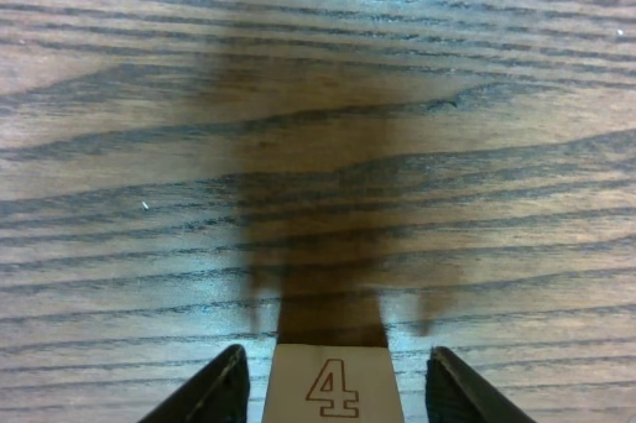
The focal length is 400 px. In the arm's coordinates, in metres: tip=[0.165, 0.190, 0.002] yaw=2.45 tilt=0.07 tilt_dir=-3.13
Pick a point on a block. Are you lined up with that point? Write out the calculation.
Block: pixel (332, 402)
Going straight down, the gripper lands at: (334, 368)
Error right in the image: about 0.000 m
Error up in the image: about -0.001 m
Image right, in the arm's axes = (cos(yaw), sin(yaw)) = (cos(2.45), sin(2.45)) = (-0.770, 0.638)
Image up, in the arm's axes = (-sin(yaw), cos(yaw)) = (-0.638, -0.770)
Move = error right * image right + error up * image up = 0.000 * (-0.770, 0.638) + (-0.001) * (-0.638, -0.770) = (0.001, 0.001) m
Target = tip + move = (0.165, 0.190) + (0.001, 0.001) = (0.166, 0.191) m
Length of the move = sqrt(0.001^2 + 0.001^2) = 0.001 m
Lined up (within 0.02 m)? 0.001 < 0.02, so yes
